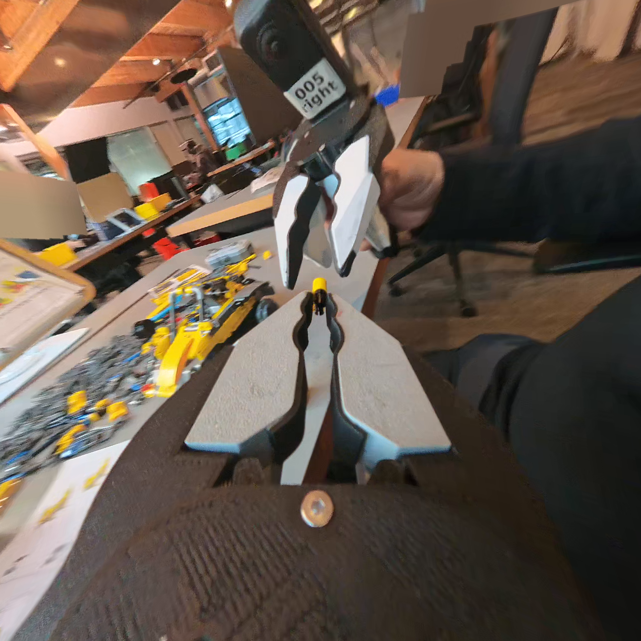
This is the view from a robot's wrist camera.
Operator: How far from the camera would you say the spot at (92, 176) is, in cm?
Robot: 166.6 cm
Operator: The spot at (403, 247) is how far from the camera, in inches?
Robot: 71.2 in
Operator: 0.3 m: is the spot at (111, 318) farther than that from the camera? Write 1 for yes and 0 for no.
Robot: 1
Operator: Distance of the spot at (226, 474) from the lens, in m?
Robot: 0.060 m
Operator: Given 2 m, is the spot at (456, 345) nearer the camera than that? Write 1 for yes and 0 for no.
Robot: 1
